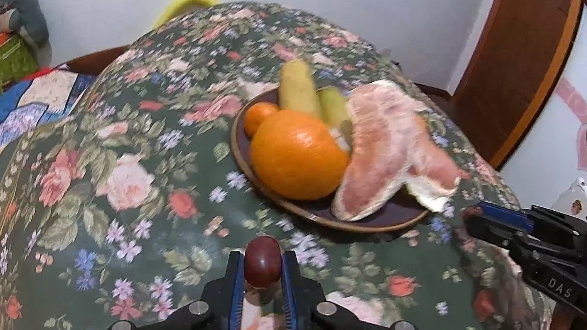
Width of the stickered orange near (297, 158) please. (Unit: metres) Somewhere near 0.061 m.
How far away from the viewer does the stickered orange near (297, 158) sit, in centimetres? The stickered orange near (297, 158) sits about 14.4 cm away.
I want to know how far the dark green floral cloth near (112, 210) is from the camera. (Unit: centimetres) I'd estimate 14.9 cm.
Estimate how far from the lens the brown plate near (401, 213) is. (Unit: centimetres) That's 17.1 cm.
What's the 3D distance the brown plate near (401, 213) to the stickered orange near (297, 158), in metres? It's about 0.094 m.
